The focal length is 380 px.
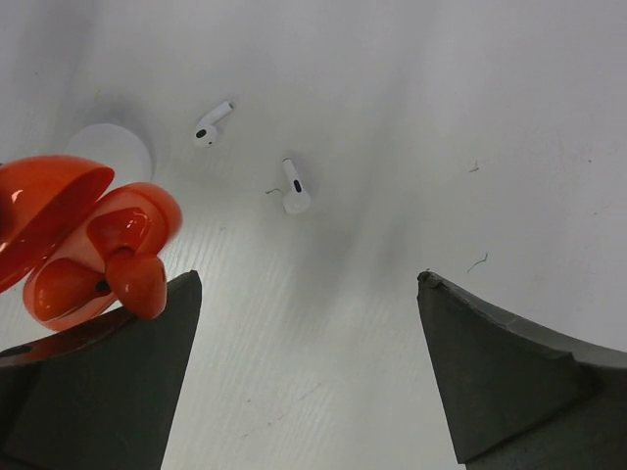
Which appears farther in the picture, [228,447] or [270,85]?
[228,447]

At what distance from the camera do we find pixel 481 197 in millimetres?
235

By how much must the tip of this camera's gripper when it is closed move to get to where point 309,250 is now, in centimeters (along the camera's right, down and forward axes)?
(-0.1, -0.8, 8.9)

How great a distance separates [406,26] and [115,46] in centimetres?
17.5

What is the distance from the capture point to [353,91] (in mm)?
230

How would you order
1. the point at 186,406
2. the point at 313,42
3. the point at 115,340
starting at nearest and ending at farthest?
the point at 115,340 < the point at 313,42 < the point at 186,406

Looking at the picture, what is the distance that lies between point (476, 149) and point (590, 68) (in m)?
0.083

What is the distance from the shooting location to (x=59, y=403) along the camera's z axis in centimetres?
6.6

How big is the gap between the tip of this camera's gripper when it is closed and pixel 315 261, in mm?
90

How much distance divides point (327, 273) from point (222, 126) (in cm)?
11.1

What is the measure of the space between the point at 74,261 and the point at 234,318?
15.3 centimetres

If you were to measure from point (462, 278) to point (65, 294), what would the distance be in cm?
21.3

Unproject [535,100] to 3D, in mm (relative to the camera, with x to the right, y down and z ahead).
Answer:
(135, -83, 230)

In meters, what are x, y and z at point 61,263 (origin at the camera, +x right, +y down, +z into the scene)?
(-0.064, 0.007, 0.096)

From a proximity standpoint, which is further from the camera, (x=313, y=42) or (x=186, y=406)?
(x=186, y=406)

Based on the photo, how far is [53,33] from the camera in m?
0.227

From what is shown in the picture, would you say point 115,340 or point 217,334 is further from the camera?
point 217,334

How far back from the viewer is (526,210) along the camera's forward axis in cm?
23.6

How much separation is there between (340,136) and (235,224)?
0.275 feet

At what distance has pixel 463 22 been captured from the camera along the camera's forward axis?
226mm

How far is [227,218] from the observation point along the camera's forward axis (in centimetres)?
23.7

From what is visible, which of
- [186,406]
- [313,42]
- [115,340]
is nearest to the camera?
[115,340]

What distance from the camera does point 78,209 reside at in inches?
3.66

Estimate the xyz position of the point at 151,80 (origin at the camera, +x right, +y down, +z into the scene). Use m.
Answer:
(-0.098, -0.094, 0.229)

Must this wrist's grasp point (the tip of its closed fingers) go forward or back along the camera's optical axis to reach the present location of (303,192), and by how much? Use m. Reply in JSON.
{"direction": "forward", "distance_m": 0.075}

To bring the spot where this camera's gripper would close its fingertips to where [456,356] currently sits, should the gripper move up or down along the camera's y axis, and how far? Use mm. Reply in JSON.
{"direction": "down", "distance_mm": 18}

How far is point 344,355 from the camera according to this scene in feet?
0.803
